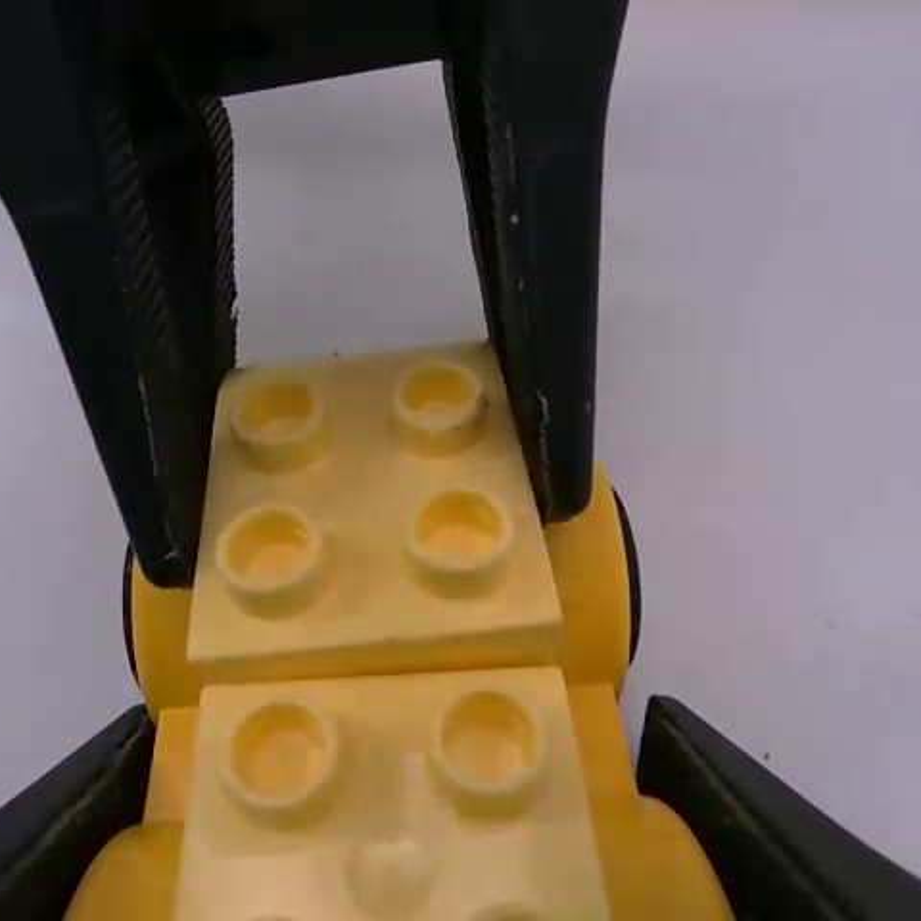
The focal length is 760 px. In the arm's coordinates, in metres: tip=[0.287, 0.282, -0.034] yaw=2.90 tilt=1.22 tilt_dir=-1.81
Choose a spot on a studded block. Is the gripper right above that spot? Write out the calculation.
Studded block: at (371, 507)
Going straight down, the gripper lands at: (406, 745)
Gap right in the picture ~ -0.003 m
Gap up in the picture ~ 0.005 m
Picture right, in the arm's axes = (cos(yaw), sin(yaw)) = (cos(2.90), sin(2.90)) = (-0.971, 0.239)
Picture up, in the arm's axes = (-sin(yaw), cos(yaw)) = (-0.239, -0.971)
Move = gap right * picture right + gap up * picture up = -0.003 * (-0.971, 0.239) + 0.005 * (-0.239, -0.971) = (0.002, -0.006) m
Target = tip + move = (0.287, 0.282) + (0.002, -0.006) = (0.289, 0.276) m
Length of the move = sqrt(0.002**2 + (-0.006)**2) = 0.006 m
Lined up (within 0.02 m)? 0.006 < 0.02, so yes
